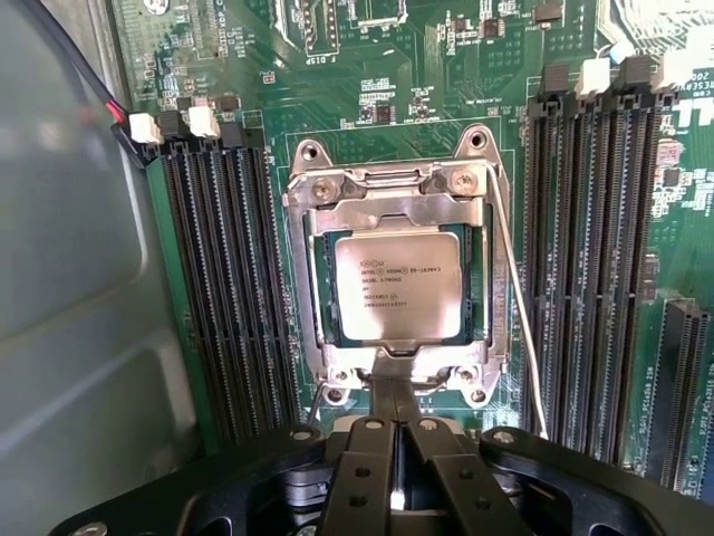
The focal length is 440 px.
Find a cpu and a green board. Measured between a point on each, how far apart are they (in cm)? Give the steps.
Cpu: pixel (401, 286), depth ≈ 15.2 cm
Green board: pixel (368, 67), depth ≈ 14.1 cm
Offset across the image ≈ 7.2 cm
Depth offset = 15.2 - 14.1 = 1.1 cm
Straight-line distance = sqrt(offset across the image^2 + depth offset^2) = sqrt(7.2^2 + 1.1^2) = 7.3 cm
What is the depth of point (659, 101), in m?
0.120
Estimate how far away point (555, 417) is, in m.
0.164
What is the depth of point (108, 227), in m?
0.145
